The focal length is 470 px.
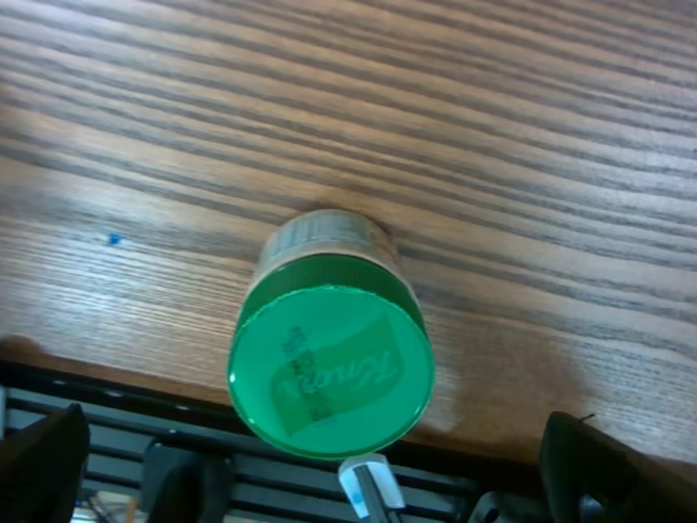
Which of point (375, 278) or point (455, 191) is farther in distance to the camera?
point (455, 191)

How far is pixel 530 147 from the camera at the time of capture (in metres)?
0.206

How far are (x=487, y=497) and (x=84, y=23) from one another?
0.288 meters

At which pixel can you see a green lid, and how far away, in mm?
(331, 365), 146 mm

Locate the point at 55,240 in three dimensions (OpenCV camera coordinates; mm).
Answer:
(-139, -10, 213)

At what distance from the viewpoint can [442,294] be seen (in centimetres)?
23.1

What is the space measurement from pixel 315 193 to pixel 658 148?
147 millimetres

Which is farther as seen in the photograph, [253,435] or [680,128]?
[253,435]

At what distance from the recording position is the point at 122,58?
0.609ft

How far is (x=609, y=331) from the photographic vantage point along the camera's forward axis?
9.51 inches

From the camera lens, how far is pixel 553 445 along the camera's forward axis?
93 mm

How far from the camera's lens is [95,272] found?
219 millimetres

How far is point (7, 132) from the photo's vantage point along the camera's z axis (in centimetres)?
19.4

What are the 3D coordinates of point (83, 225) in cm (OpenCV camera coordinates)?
(-12.4, -1.7, 21.1)

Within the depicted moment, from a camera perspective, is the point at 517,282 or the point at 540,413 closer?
the point at 517,282

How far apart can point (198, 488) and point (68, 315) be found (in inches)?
4.30

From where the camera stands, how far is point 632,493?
0.071m

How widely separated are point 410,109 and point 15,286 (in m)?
0.207
